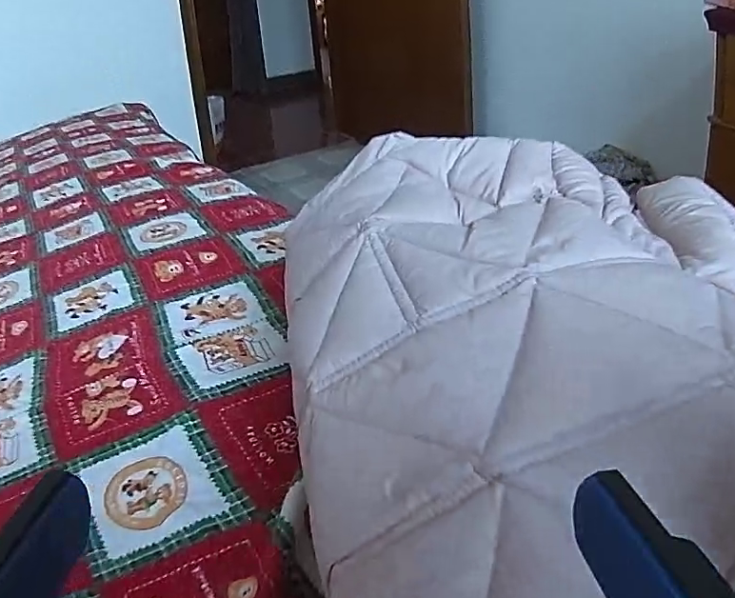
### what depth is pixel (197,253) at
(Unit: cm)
Pixel (197,253) sits about 54.0cm away.

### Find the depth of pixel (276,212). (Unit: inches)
It's roughly 24.4in from the lens.

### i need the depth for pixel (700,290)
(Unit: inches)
Looks like 8.9in.

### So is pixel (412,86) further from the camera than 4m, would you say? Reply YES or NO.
NO

